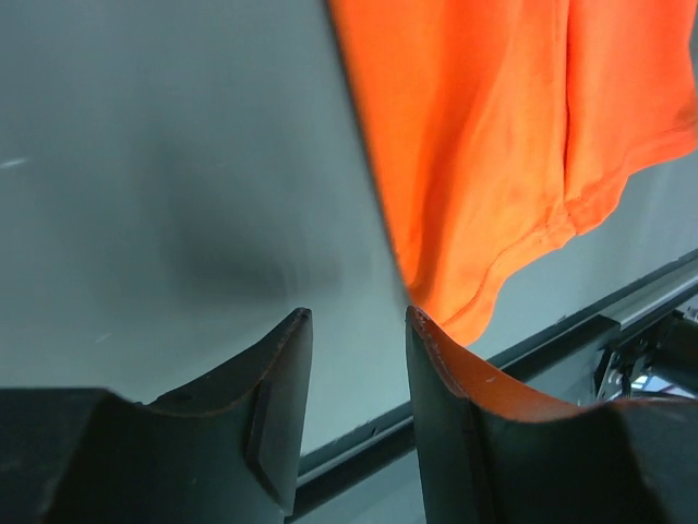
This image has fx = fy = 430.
Input: Give me the depth of the spot at (80, 140).
Output: about 100 mm
Input: Give me the depth of the spot at (441, 234).
Output: about 172 mm
Input: Give me the depth of the spot at (192, 310).
Output: about 134 mm
